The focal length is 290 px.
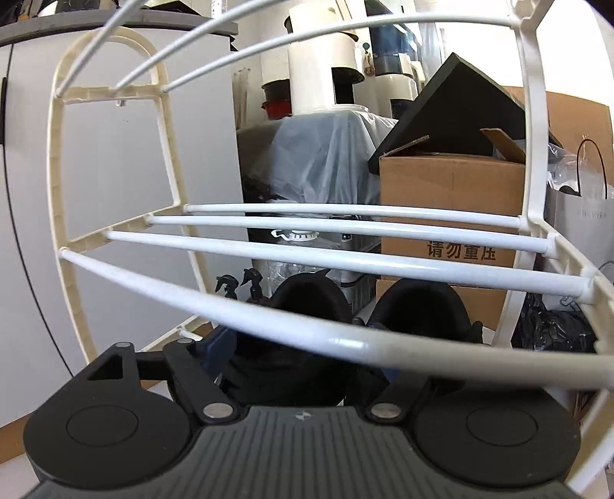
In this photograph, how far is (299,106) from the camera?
2.289 feet

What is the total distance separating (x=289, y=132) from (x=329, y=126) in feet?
0.378

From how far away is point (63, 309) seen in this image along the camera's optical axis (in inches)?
13.48

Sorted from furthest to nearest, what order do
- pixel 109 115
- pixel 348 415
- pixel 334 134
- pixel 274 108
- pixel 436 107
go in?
pixel 274 108
pixel 334 134
pixel 436 107
pixel 109 115
pixel 348 415

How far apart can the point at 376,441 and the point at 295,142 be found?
68.8cm

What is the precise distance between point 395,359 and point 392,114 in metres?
1.195

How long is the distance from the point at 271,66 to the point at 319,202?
85.3 centimetres

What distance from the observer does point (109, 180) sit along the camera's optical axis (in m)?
0.379

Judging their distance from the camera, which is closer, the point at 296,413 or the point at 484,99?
the point at 296,413

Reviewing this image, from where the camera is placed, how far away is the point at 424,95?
0.438m

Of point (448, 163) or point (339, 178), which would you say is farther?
point (339, 178)

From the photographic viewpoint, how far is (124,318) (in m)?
0.440

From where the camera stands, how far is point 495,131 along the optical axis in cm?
37.0

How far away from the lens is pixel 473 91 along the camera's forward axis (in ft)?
1.254

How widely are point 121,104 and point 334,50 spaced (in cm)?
57.1

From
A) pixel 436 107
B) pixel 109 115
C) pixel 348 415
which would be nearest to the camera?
pixel 348 415

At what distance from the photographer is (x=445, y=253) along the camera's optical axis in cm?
43.4

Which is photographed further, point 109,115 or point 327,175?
point 327,175

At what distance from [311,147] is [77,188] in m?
0.504

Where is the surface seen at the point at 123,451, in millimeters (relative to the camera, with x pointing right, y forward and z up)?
(-35, 37, -37)

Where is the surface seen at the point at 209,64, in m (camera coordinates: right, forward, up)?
(-0.106, 0.249, 0.216)

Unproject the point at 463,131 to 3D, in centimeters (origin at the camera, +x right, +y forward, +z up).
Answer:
(32.5, 47.5, 26.1)

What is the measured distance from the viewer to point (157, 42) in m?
0.367
